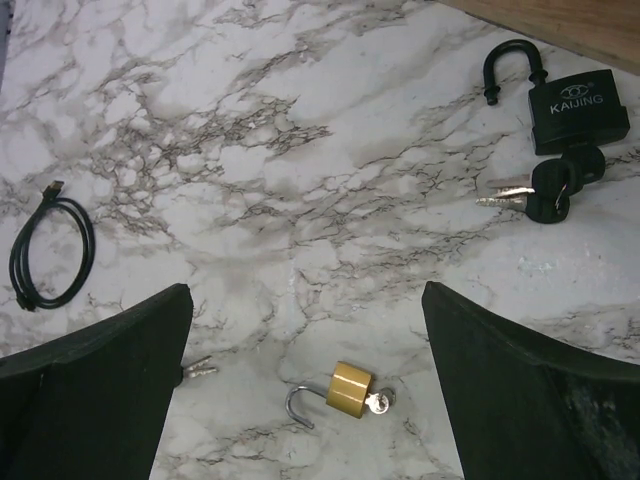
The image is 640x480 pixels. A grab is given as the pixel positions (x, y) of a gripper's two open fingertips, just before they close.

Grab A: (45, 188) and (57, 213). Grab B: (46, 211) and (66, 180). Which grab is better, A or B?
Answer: A

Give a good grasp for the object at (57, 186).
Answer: [[41, 190], [57, 217]]

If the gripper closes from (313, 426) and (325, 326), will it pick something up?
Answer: No

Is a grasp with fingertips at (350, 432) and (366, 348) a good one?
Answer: Yes

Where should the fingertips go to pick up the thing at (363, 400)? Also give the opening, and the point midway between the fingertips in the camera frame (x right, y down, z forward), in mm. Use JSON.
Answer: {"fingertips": [[349, 427], [351, 349]], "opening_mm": 62, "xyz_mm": [23, 120, 323]}

